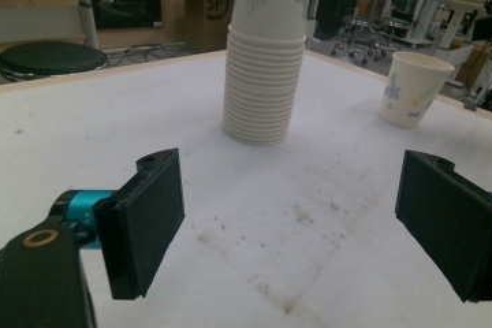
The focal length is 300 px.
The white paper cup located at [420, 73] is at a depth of 13 inches.
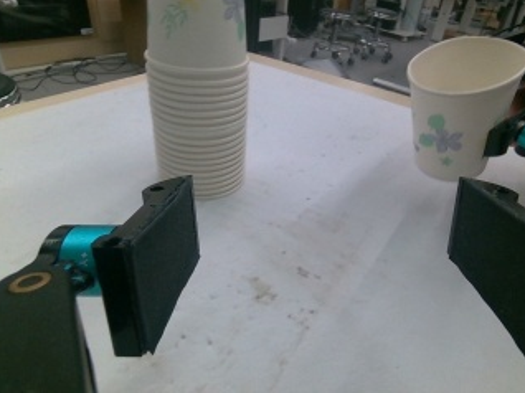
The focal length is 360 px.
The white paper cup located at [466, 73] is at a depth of 10 inches.
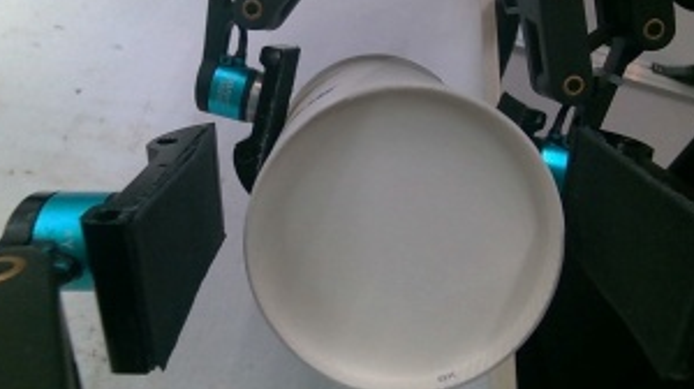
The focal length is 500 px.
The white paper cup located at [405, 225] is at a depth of 3 inches.
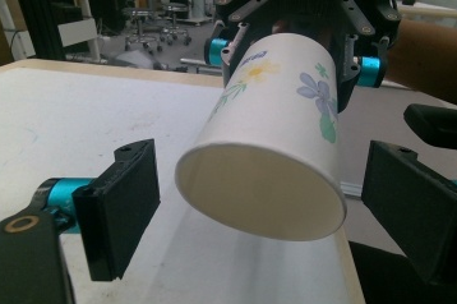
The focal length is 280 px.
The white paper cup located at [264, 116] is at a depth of 4 inches.
